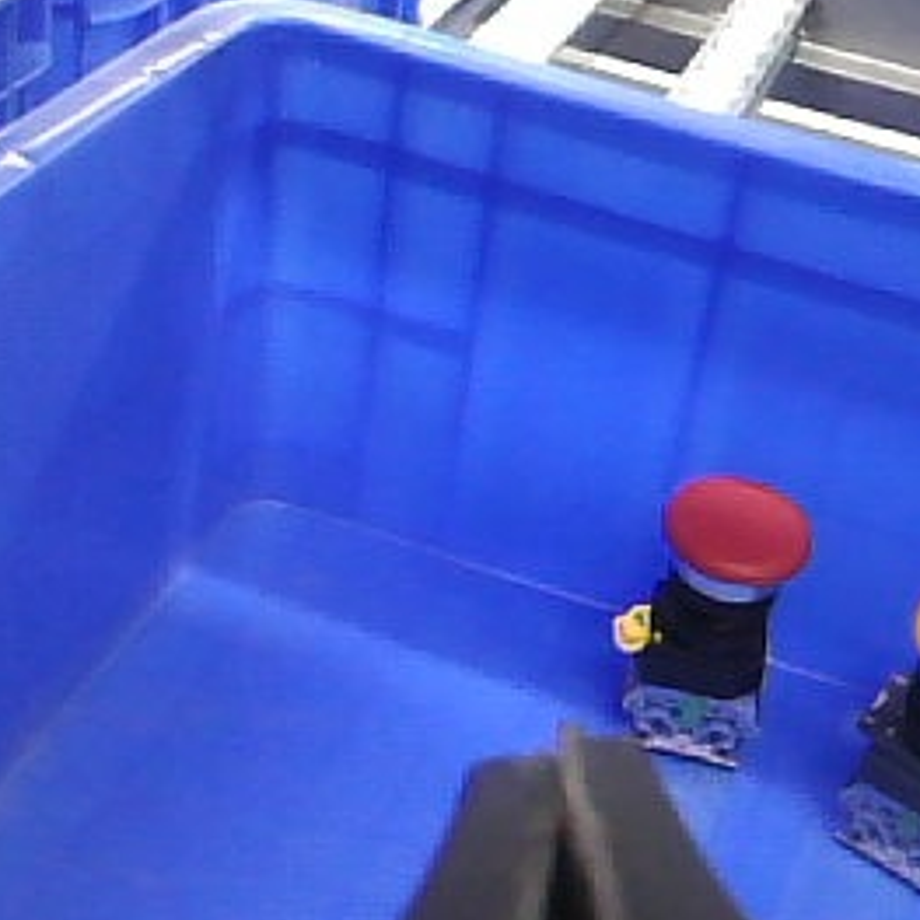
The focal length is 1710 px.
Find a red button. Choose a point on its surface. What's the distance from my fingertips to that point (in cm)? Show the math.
Where the fingertips would meet: at (562, 876), depth ≈ 11.7 cm
Red button: at (729, 526), depth ≈ 42.4 cm
Forward = object depth - fingertip depth = 42.4 - 11.7 = 30.7 cm
Right of the fingertips ≈ 4.3 cm
Down from the fingertips ≈ -0.3 cm
Distance = √(forward² + right² + down²) = √(30.7² + 4.3² + (-0.3)²) = 31.0 cm
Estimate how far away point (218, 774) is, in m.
0.428
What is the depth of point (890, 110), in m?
1.008
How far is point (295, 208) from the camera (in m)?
0.463
